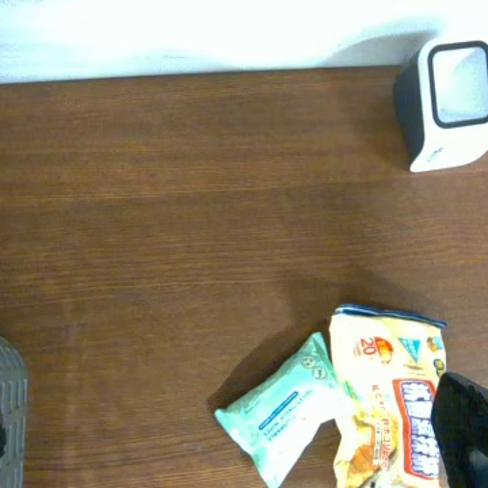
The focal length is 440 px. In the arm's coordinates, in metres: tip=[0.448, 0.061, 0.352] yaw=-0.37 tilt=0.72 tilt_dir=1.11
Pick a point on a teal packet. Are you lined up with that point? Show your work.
Teal packet: pixel (270, 420)
Where the gripper would land if lowered straight down: (192, 371)
Offset right in the picture ~ 0.074 m
Offset up in the picture ~ -0.045 m
Picture right, in the arm's axes = (cos(yaw), sin(yaw)) = (cos(-0.37), sin(-0.37)) = (0.932, -0.362)
Picture up, in the arm's axes = (-sin(yaw), cos(yaw)) = (0.362, 0.932)
Move = offset right * picture right + offset up * picture up = 0.074 * (0.932, -0.362) + (-0.045) * (0.362, 0.932) = (0.053, -0.069) m
New position = tip + move = (0.448, 0.061) + (0.053, -0.069) = (0.501, -0.008) m
Distance to move = sqrt(0.053**2 + (-0.069)**2) = 0.087 m
Lined up (within 0.02 m)? 0.087 >= 0.02, so no
